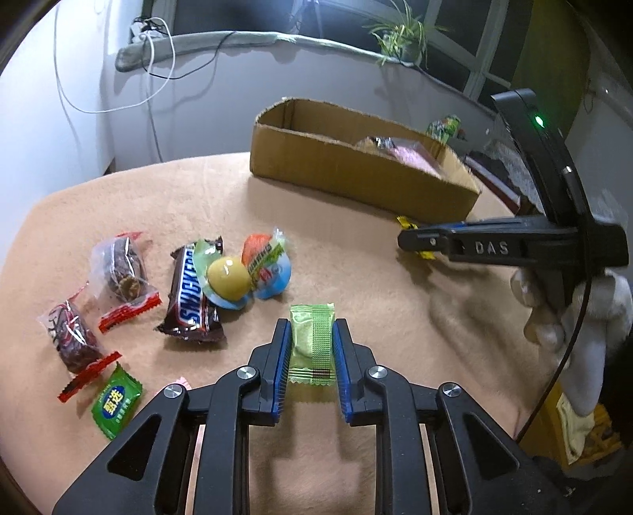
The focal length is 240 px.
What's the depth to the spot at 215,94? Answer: 498 mm
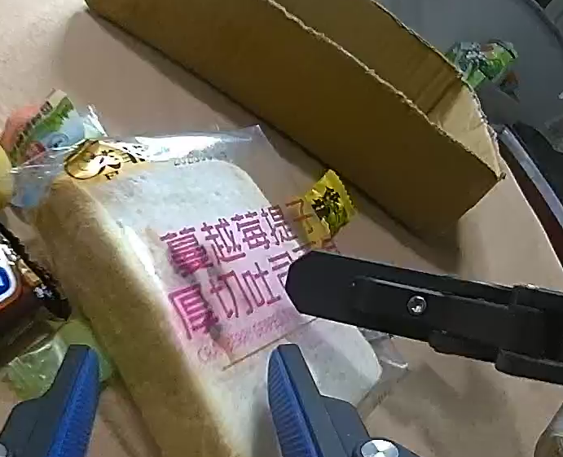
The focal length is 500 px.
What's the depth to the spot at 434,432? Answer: 214 mm
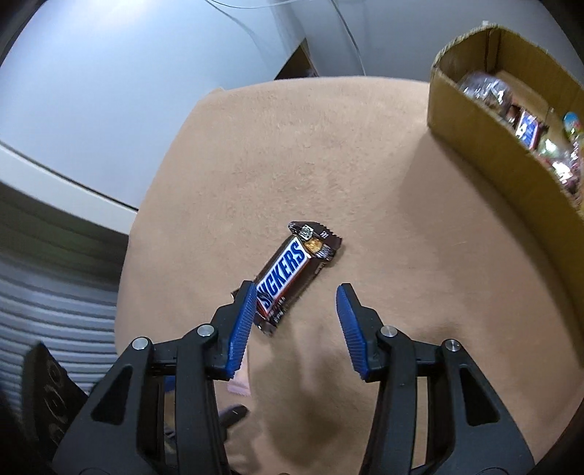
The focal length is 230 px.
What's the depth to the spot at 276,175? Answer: 190 mm
